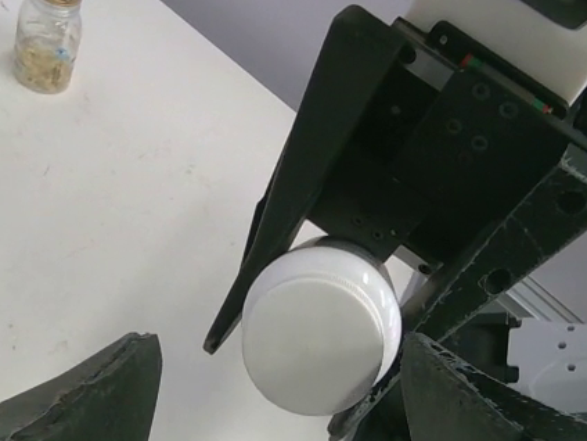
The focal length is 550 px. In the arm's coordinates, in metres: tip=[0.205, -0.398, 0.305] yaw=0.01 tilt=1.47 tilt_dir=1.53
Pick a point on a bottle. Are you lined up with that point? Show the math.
Bottle: pixel (47, 32)
Going straight down, the gripper lands at: (277, 343)
Error right in the picture ~ -0.115 m
Error up in the picture ~ 0.343 m
Picture right, in the arm's axes = (cos(yaw), sin(yaw)) = (cos(0.01), sin(0.01)) = (1.000, 0.010)
Picture up, in the arm's axes = (-sin(yaw), cos(yaw)) = (-0.010, 1.000)
Move = error right * picture right + error up * picture up = -0.115 * (1.000, 0.010) + 0.343 * (-0.010, 1.000) = (-0.118, 0.342) m
New position = tip + move = (0.205, -0.398) + (-0.118, 0.342) = (0.087, -0.056) m
Length of the move = sqrt((-0.118)**2 + 0.342**2) = 0.362 m
Lined up (within 0.02 m)? 0.362 >= 0.02, so no
